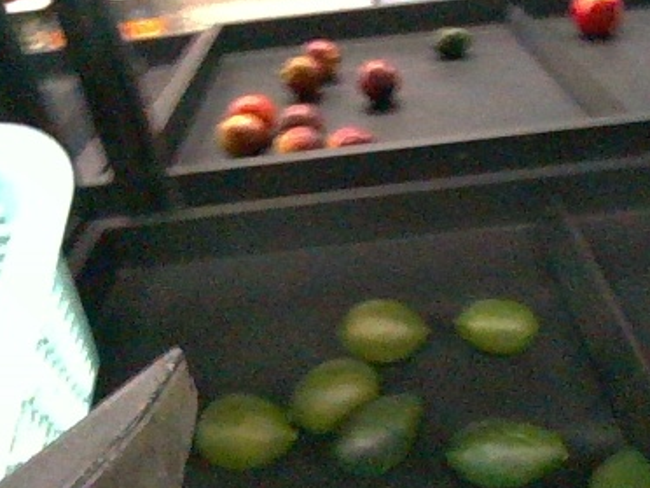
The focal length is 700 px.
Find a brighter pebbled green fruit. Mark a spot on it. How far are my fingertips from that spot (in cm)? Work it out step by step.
Where the fingertips would meet: at (460, 364), depth: about 10.0 cm
Brighter pebbled green fruit: at (497, 453), depth: about 56.5 cm
Ahead = object depth - fingertip depth = 56.5 - 10.0 = 46.5 cm
Right of the fingertips: about 6.6 cm
Down from the fingertips: about 17.8 cm
Total distance = sqrt(ahead^2 + right^2 + down^2) = sqrt(46.5^2 + 6.6^2 + 17.8^2) = 50.2 cm
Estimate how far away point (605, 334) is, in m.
0.671
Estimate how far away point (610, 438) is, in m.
0.598
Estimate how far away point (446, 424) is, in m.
0.630
